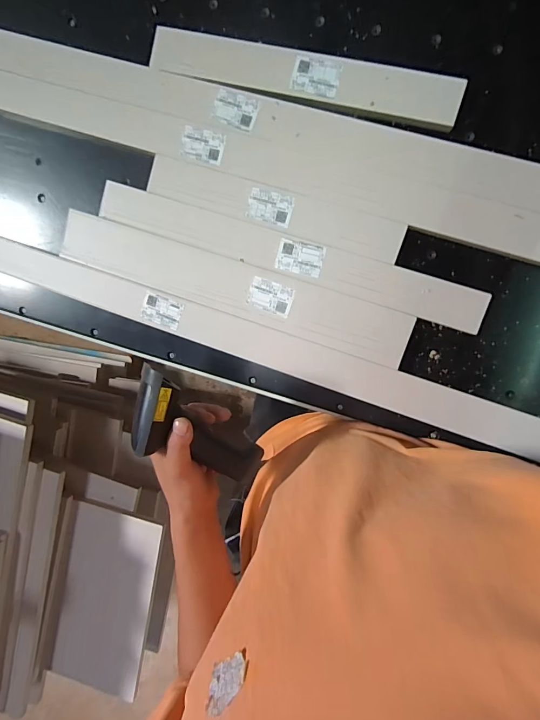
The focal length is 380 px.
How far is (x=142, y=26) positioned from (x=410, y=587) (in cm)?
68.4

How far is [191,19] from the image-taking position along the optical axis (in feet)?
1.613

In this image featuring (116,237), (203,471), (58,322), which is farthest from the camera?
(58,322)

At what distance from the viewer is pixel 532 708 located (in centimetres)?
16.0

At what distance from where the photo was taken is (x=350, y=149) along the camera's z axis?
461 millimetres

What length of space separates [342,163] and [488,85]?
189 millimetres

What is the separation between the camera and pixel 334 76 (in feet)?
1.494

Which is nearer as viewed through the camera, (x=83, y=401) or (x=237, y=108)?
(x=237, y=108)

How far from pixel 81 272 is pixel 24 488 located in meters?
0.493

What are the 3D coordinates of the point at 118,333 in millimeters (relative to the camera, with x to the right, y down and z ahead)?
(-228, -40, 576)

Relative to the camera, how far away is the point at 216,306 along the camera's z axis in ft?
1.681

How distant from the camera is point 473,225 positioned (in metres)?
0.460

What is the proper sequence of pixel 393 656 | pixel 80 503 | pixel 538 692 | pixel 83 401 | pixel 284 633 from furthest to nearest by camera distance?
1. pixel 83 401
2. pixel 80 503
3. pixel 284 633
4. pixel 393 656
5. pixel 538 692

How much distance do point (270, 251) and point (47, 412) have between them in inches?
30.12

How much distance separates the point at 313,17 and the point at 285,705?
669 millimetres

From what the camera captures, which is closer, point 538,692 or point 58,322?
point 538,692

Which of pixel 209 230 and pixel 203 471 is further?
pixel 209 230

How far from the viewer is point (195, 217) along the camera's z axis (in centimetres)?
50.7

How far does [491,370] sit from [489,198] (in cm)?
20.7

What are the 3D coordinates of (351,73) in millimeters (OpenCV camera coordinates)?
(96, -340, 452)

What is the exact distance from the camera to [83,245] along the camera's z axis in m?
0.541

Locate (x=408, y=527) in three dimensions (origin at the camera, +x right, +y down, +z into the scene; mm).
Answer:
(105, 127, 288)

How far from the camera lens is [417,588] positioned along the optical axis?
0.763ft
